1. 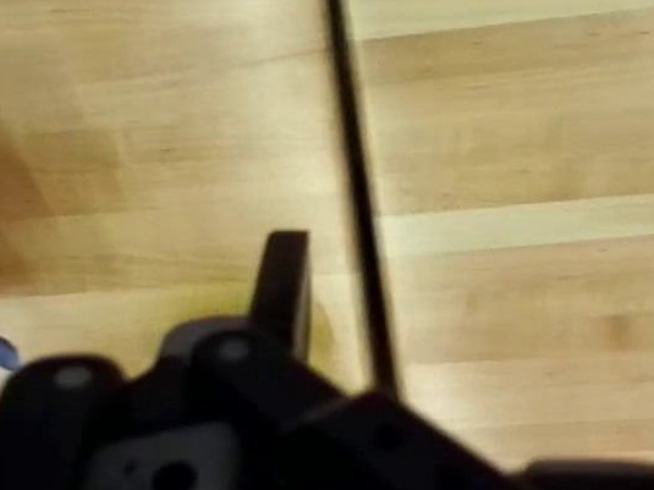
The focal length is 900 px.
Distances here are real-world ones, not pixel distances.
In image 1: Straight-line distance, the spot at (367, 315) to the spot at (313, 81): 15 cm.
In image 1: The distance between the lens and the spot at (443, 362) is 56 cm.
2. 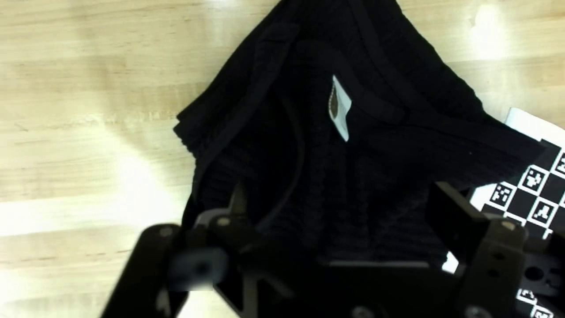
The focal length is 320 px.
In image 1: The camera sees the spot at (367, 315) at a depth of 55 cm.
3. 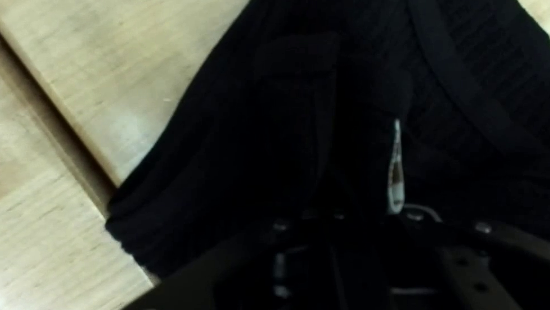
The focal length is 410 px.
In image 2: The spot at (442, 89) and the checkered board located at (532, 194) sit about 12 cm from each other.
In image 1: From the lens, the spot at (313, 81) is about 47 cm away.
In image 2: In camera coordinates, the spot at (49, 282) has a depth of 26 cm.
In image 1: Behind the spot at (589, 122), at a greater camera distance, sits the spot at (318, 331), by 9 cm.
